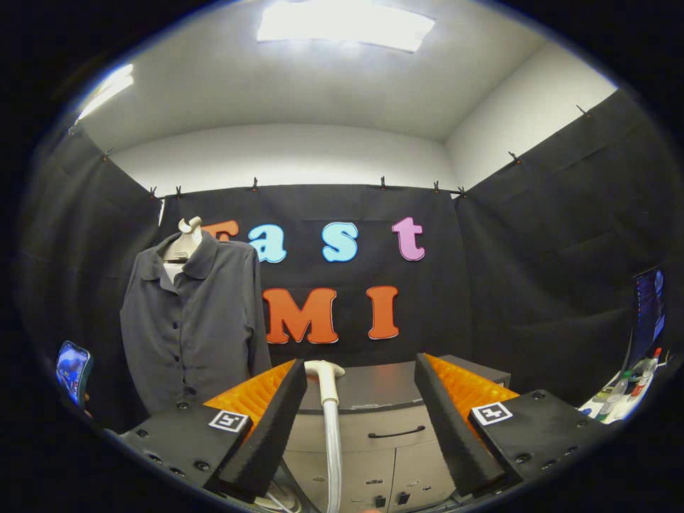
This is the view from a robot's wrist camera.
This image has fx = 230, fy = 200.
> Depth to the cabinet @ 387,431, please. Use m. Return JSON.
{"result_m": 0.332}
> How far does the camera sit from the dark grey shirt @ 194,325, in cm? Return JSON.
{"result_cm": 47.2}
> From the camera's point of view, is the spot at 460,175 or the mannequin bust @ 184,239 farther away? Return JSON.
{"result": "spot at 460,175"}
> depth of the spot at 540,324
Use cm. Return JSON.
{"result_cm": 81.5}
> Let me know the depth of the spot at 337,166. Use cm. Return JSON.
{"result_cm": 241.0}
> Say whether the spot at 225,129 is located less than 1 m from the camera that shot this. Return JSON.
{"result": false}
